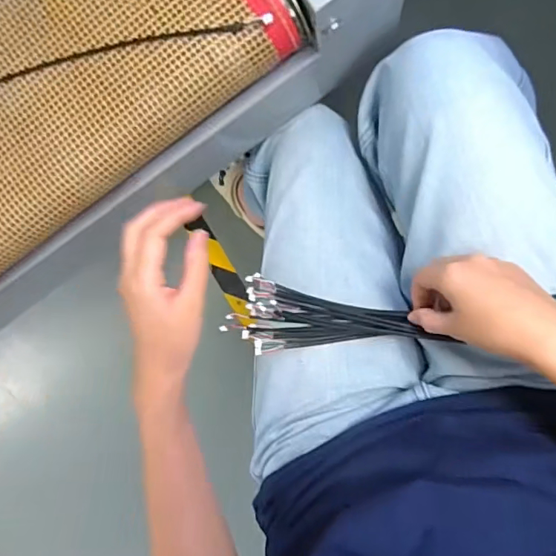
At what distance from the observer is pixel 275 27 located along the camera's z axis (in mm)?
363

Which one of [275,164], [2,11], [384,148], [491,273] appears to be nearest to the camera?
[491,273]

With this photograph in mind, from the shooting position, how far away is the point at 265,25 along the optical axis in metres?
0.36

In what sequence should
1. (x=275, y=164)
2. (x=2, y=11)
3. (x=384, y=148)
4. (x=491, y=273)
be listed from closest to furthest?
(x=491, y=273) < (x=2, y=11) < (x=384, y=148) < (x=275, y=164)

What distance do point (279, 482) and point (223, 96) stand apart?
0.33 metres

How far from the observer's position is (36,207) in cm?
40.5

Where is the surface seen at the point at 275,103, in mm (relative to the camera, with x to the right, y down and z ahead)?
(-2, -194, 546)

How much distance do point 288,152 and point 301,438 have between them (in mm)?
284

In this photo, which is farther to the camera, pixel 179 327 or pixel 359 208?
pixel 359 208

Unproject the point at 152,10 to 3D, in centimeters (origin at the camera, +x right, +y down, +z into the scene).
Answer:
(-9.5, -20.3, 37.3)

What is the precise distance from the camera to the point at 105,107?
1.257 feet

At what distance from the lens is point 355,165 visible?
1.669 feet

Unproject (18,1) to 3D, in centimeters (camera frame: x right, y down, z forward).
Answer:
(-20.4, -21.8, 38.7)

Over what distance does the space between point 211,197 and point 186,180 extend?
39.4 centimetres

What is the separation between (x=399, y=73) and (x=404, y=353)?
24.8 cm

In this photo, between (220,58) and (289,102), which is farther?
(289,102)

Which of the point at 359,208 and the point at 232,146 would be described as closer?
the point at 359,208

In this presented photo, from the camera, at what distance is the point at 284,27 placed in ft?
1.21

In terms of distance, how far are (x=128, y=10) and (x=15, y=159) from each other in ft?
0.48

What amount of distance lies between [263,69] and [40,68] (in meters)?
0.17

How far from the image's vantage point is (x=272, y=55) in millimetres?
380

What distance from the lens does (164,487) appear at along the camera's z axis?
0.36m

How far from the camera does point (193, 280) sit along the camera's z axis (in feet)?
1.15
